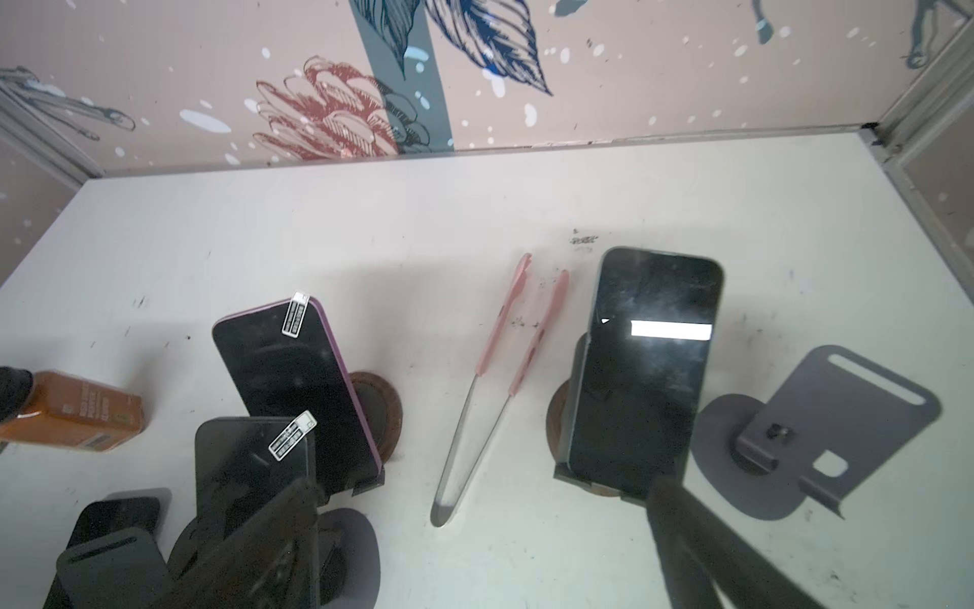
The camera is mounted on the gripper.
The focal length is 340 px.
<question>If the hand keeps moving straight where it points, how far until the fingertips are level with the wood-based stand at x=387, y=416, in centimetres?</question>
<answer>17.0cm</answer>
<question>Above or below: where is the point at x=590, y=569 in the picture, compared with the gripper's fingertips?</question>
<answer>Below</answer>
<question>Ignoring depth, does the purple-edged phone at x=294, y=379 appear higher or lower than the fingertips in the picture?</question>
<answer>Higher</answer>
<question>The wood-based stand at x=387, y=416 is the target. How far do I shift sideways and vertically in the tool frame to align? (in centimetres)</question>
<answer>8.6cm left, then 14.0cm down</answer>
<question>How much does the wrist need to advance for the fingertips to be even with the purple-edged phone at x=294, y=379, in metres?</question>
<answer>0.128m</answer>
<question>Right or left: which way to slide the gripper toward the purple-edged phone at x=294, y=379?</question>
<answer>Left</answer>
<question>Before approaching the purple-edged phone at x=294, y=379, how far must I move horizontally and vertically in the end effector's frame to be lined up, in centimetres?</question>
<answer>13.0cm left, then 6.6cm down</answer>
